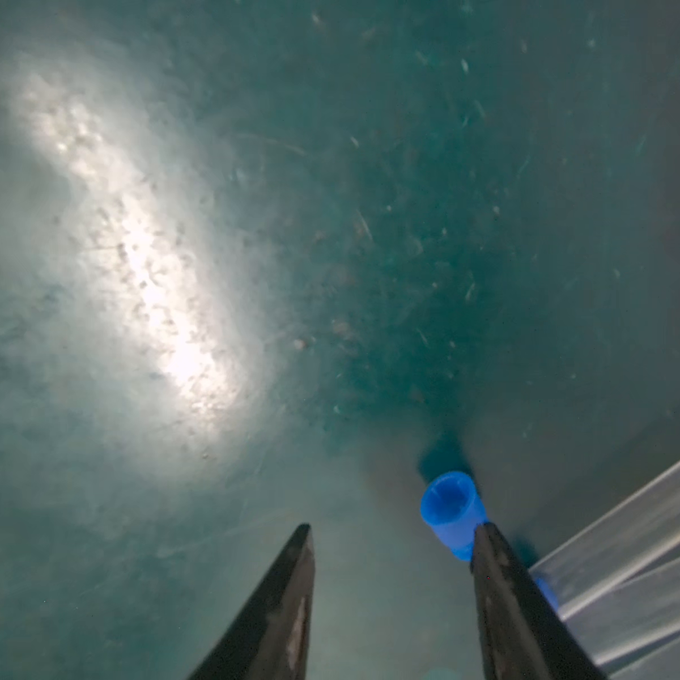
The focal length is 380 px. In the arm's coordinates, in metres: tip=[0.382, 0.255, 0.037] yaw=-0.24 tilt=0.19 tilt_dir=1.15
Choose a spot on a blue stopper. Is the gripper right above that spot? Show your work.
Blue stopper: pixel (453, 511)
Where the gripper would land: (389, 491)
Error right in the image ≈ 0.017 m
Error up in the image ≈ 0.000 m
Image right, in the arm's axes = (cos(yaw), sin(yaw)) = (cos(-0.24), sin(-0.24)) = (0.971, -0.238)
Image up, in the arm's axes = (-sin(yaw), cos(yaw)) = (0.238, 0.971)
Move = error right × image right + error up × image up = 0.017 × (0.971, -0.238) + 0.000 × (0.238, 0.971) = (0.017, -0.004) m
Goal = tip + move = (0.382, 0.255) + (0.017, -0.004) = (0.399, 0.251) m
Distance to move = √(0.017² + (-0.004)²) = 0.017 m
Lined up (within 0.02 m)? 0.017 < 0.02, so yes
